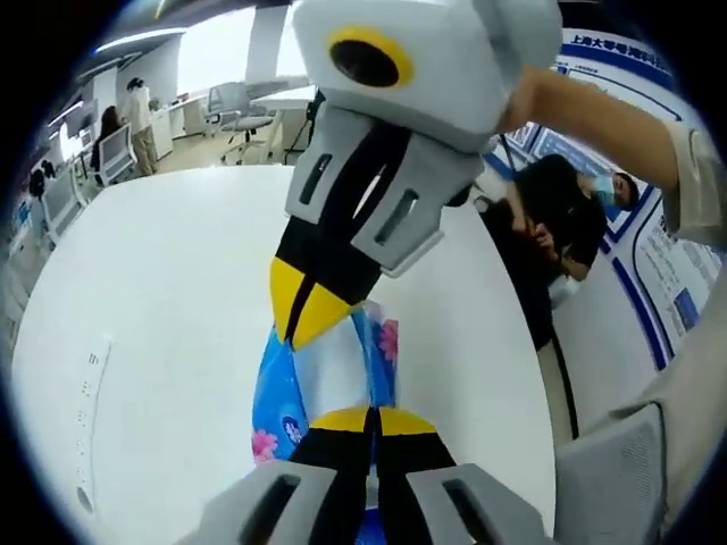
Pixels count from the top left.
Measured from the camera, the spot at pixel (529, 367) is 26 centimeters away.
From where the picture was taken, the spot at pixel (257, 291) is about 25 centimeters away.
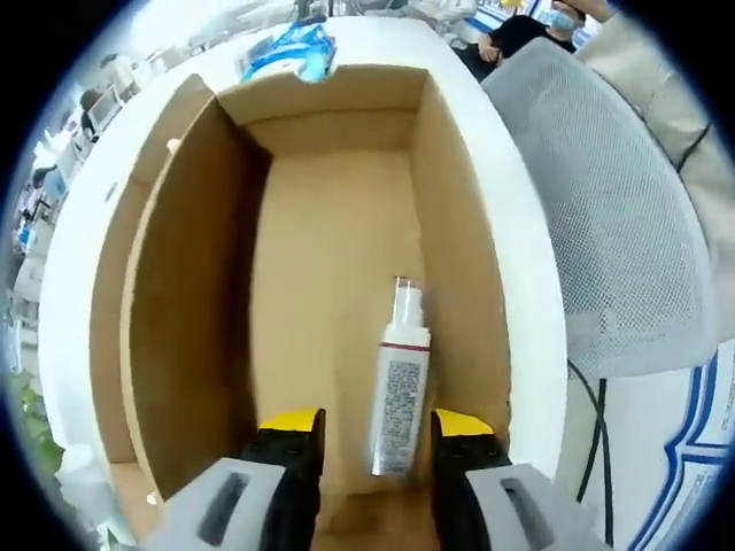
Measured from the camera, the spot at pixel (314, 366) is 15 centimeters away.
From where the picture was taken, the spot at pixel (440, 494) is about 6 centimeters away.
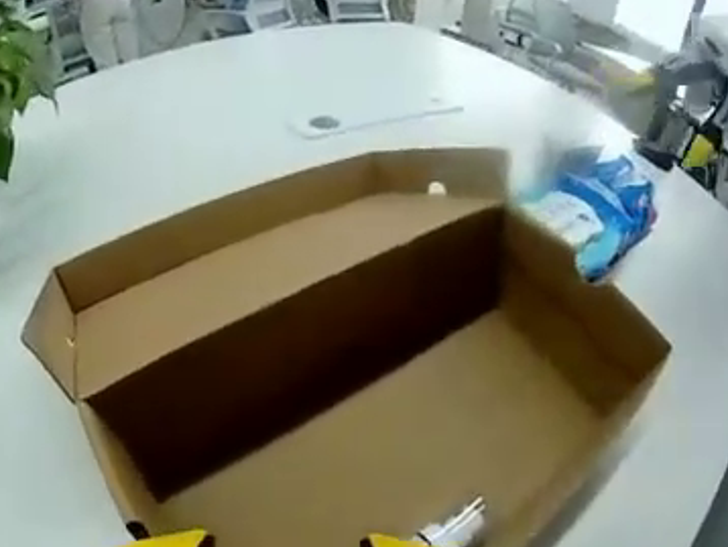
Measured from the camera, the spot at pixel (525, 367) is 30 centimeters away.
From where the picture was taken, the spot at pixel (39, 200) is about 40 centimeters away.
